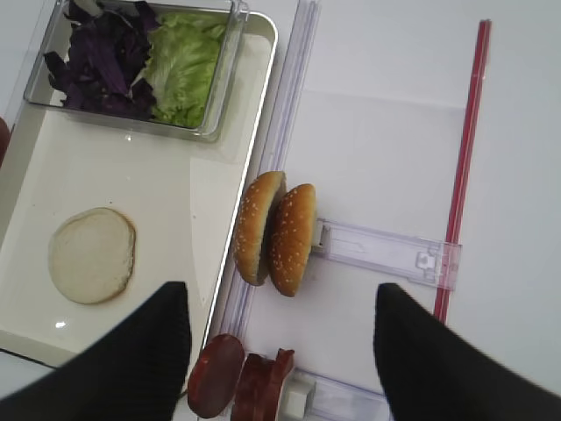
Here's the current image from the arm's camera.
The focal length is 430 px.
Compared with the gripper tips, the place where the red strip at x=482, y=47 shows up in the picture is higher.
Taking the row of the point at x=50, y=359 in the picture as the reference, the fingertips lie above it.
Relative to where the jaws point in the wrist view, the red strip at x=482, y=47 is 2.2 inches up.
